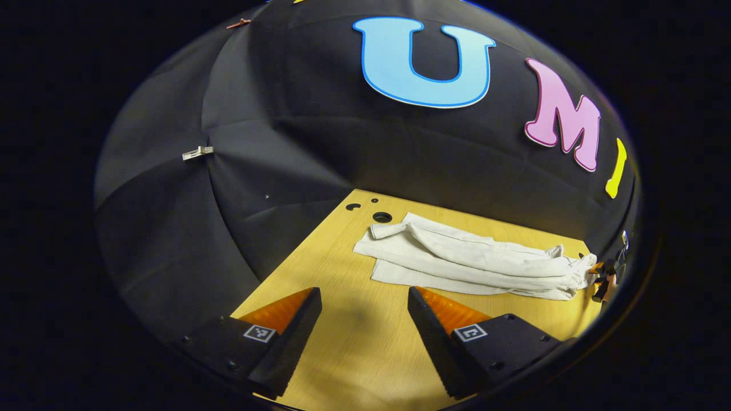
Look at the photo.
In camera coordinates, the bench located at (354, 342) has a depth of 196 mm.
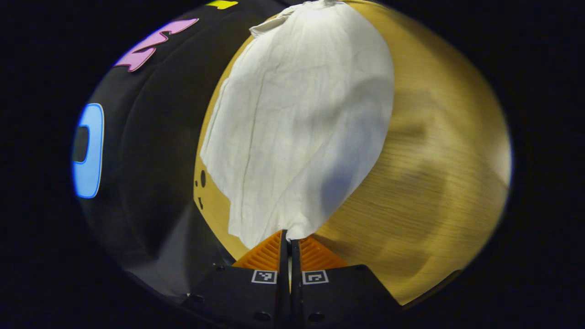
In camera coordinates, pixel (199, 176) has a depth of 380 mm.
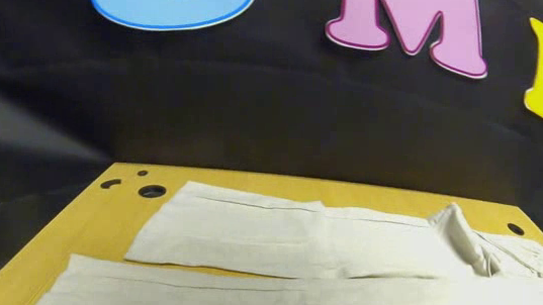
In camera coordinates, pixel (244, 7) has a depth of 482 mm.
